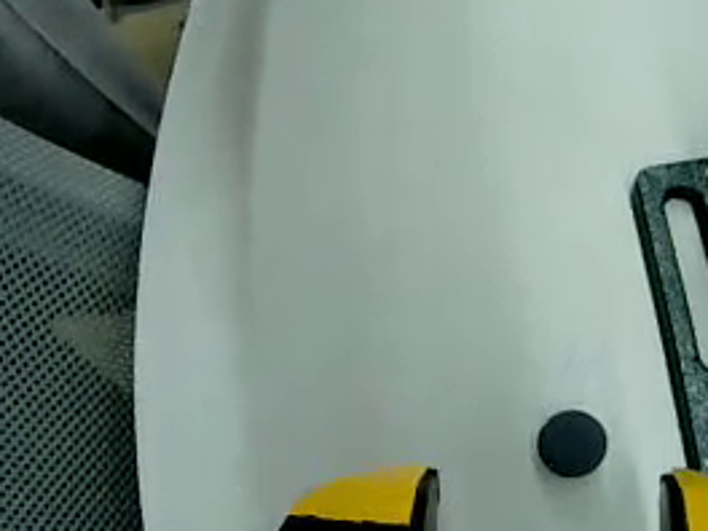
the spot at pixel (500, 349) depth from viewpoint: 16.3 cm
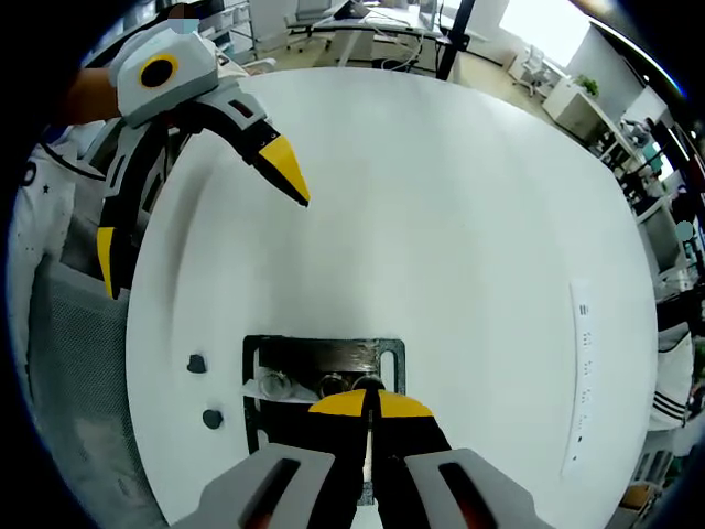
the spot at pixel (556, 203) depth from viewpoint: 26.6 cm
